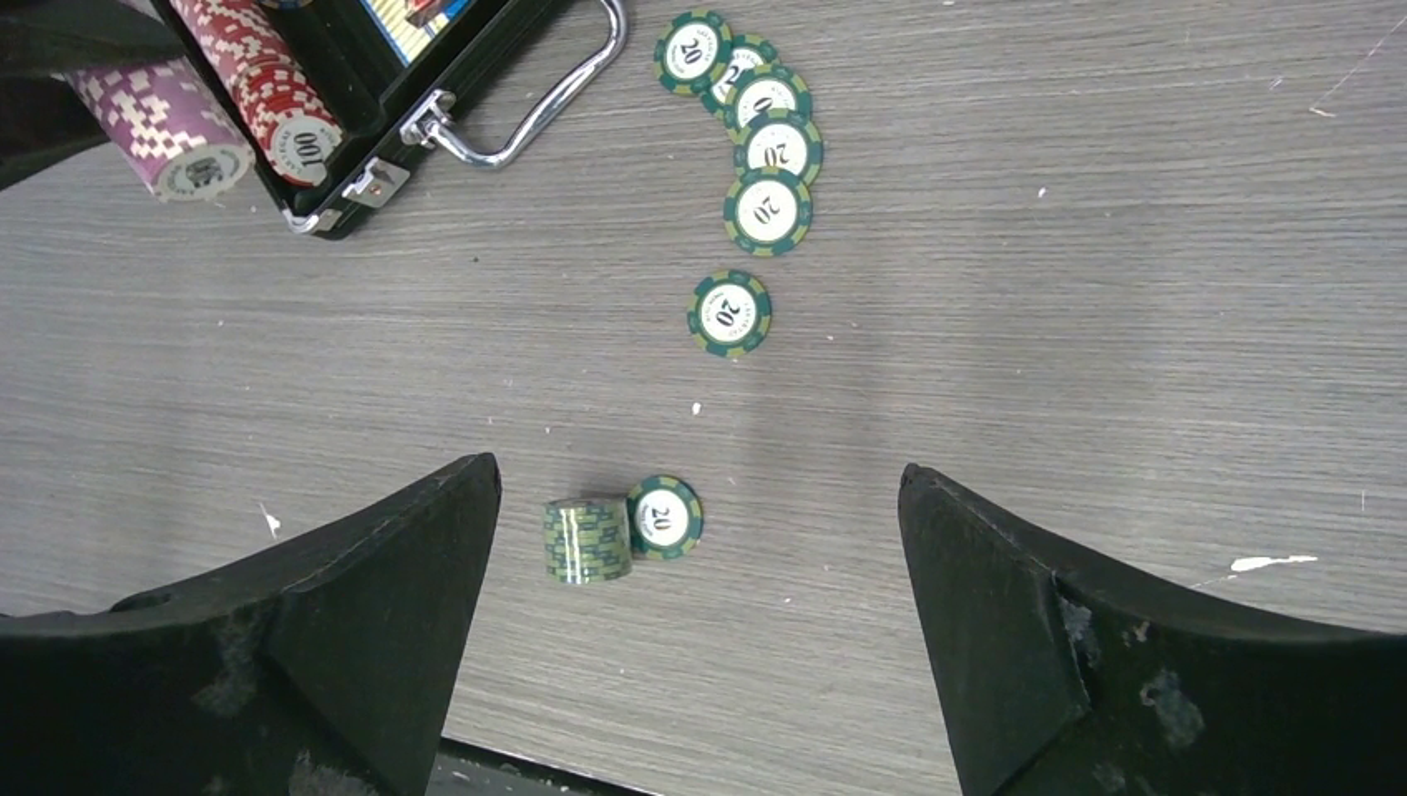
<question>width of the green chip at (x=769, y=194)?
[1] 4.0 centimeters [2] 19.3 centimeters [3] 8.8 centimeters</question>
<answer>1</answer>
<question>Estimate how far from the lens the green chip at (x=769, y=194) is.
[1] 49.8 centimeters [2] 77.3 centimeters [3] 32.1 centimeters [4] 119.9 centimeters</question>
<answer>3</answer>
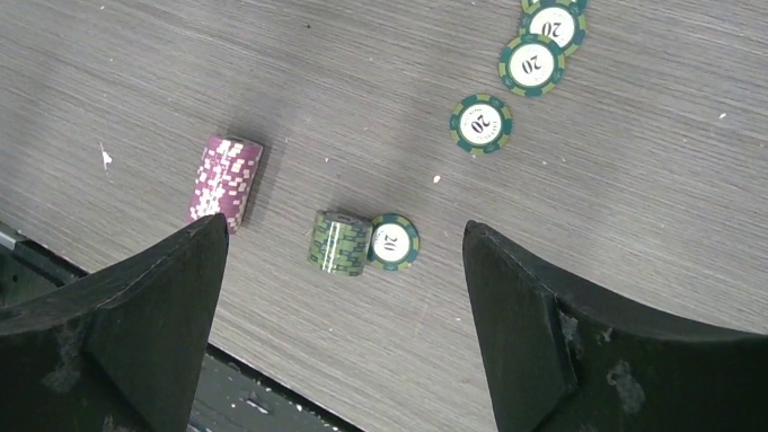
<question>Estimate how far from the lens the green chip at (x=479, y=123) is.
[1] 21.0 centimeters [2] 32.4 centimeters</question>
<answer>2</answer>
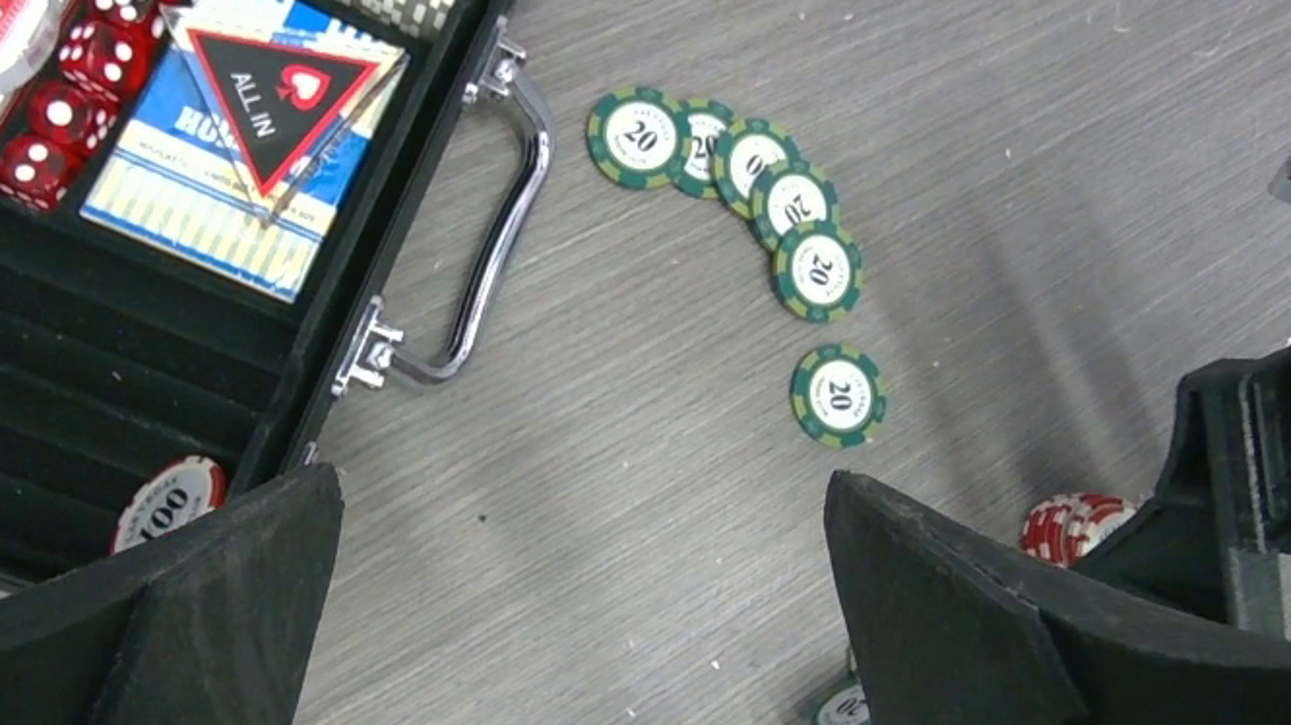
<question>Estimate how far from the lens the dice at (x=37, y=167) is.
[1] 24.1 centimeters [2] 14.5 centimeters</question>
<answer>1</answer>
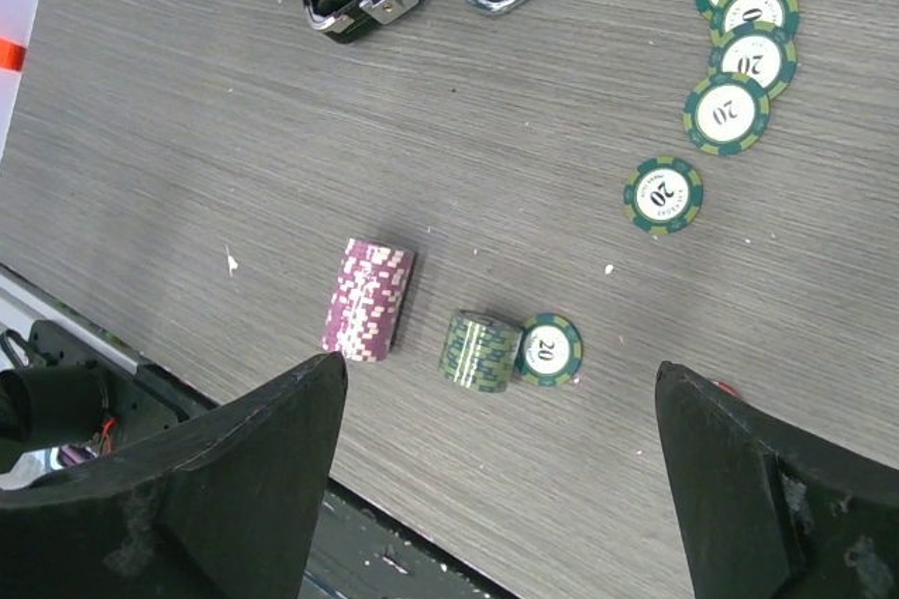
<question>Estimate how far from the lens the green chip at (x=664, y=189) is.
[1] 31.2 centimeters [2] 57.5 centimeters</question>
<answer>1</answer>
